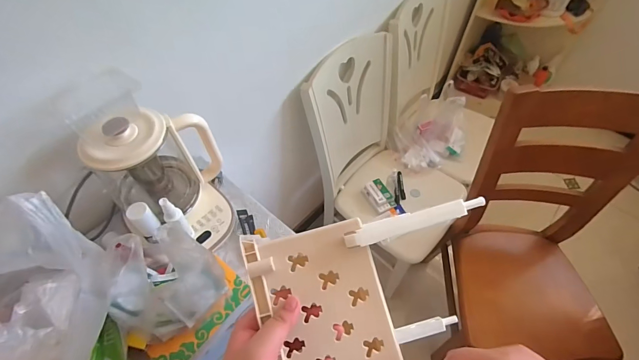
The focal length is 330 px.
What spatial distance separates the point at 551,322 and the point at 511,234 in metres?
0.310

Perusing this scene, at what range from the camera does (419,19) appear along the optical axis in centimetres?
127.8

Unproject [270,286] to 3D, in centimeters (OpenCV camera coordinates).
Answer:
(-4.7, 10.3, 32.2)

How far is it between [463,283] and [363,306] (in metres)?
0.896

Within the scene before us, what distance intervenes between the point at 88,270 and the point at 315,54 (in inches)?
34.38

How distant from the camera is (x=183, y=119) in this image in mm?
564

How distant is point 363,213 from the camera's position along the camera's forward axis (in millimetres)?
1274

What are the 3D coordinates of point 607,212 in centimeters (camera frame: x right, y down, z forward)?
(143.4, 16.2, 165.6)

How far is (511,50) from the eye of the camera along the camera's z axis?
208.8 cm

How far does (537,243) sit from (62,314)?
134.9 cm

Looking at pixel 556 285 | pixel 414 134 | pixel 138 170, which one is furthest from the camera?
pixel 414 134

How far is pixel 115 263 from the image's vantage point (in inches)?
19.73

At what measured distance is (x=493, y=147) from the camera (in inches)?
36.14

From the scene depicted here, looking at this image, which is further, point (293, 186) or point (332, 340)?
point (293, 186)

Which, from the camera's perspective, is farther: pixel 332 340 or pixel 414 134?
pixel 414 134

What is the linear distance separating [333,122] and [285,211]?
399 mm

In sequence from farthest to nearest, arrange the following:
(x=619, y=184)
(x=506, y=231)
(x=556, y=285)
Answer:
(x=506, y=231)
(x=556, y=285)
(x=619, y=184)

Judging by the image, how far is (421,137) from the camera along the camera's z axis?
139.5 centimetres

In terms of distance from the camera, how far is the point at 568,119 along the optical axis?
0.807 m

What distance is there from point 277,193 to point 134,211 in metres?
0.703

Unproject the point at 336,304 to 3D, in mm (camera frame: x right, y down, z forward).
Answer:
(17, 122, 328)

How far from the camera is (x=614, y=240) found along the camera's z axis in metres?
1.601

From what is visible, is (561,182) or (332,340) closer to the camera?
(332,340)
